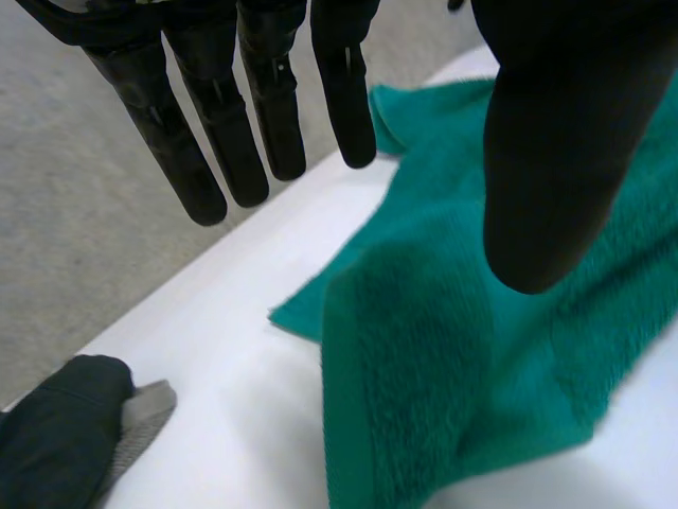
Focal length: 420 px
Operator: Compute the norm of the vector from the spot at pixel (45,279) to the spot at pixel (85,146). [cm] Reply in plain English.
Robot: They're about 19.0 cm apart.
Operator: Compute the norm of the vector from the spot at pixel (315,100) to the spot at pixel (41,298). [cm] Reply in plain English.
Robot: They're about 53.4 cm apart.
Operator: Compute the norm of the vector from the spot at pixel (118,181) to the spot at pixel (41,50). [cm] Reply in plain English.
Robot: They're about 18.3 cm apart.
Operator: How far does the spot at pixel (221,181) lie from the point of view of this shot, in cm? Reply in plain English.
Robot: It's 68.2 cm away.
Operator: For the spot at pixel (315,100) and the spot at pixel (41,298), which is farther from the camera? Reply in plain English.
Robot: The spot at pixel (315,100).
Operator: How far is the spot at pixel (41,50) from me, looking through this camera, in cm? Reply in plain English.
Robot: Its depth is about 53.4 cm.
Operator: The spot at pixel (45,279) is how far from the camera, in cm? Reply in plain English.
Robot: The spot at pixel (45,279) sits about 56.3 cm away.
